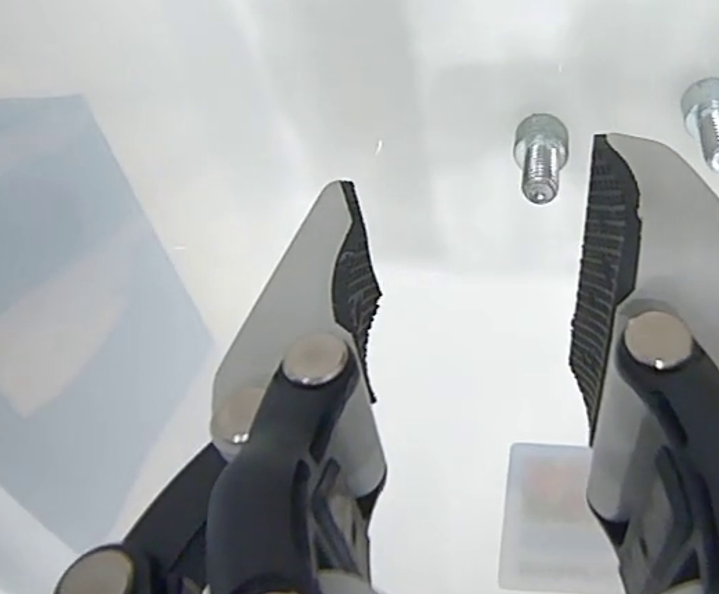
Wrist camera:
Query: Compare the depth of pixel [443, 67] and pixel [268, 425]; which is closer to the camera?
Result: pixel [268, 425]
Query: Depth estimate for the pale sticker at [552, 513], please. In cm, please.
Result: 13.8
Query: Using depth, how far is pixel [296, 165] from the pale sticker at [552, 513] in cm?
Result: 10.2
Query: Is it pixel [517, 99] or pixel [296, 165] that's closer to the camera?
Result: pixel [517, 99]
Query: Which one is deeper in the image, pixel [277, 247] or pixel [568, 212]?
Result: pixel [277, 247]
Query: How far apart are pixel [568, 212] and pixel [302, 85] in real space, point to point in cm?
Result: 7.1
